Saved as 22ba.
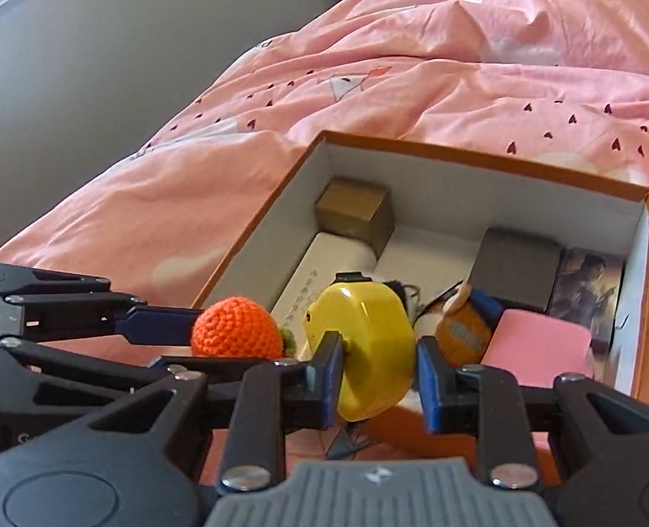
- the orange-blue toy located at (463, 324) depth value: 31.4cm.
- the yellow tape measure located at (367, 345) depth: 14.0cm.
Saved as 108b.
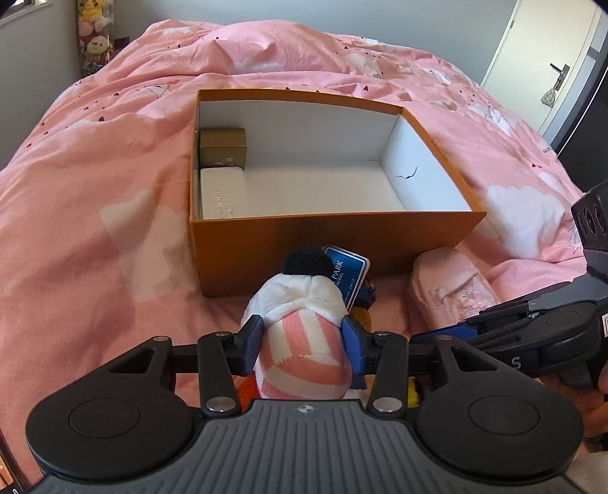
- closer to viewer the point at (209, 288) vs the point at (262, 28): The point at (209, 288).
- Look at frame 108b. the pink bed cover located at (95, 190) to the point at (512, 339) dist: 31.5cm.
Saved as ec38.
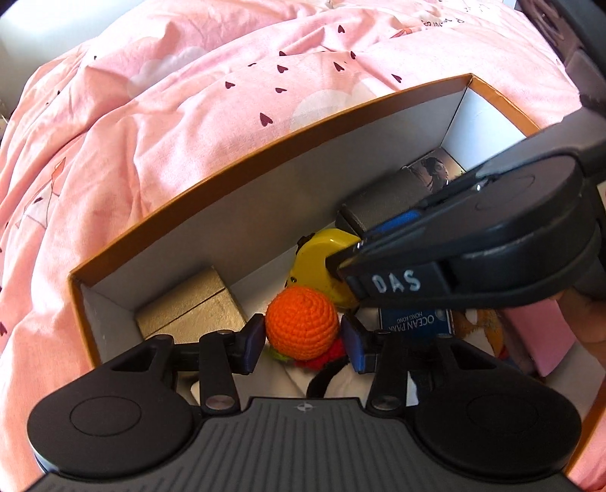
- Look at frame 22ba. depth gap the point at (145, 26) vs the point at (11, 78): 29.1cm.
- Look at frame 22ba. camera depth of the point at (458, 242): 43.5cm.
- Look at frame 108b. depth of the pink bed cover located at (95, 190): 19.8cm.
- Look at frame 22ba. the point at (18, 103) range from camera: 110.1cm.
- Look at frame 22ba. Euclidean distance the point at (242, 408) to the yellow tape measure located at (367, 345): 6.7cm.
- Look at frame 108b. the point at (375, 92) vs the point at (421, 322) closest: The point at (421, 322).
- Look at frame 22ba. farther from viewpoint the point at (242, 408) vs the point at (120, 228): The point at (120, 228).
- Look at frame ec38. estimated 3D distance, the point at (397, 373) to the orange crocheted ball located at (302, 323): 6.5cm.
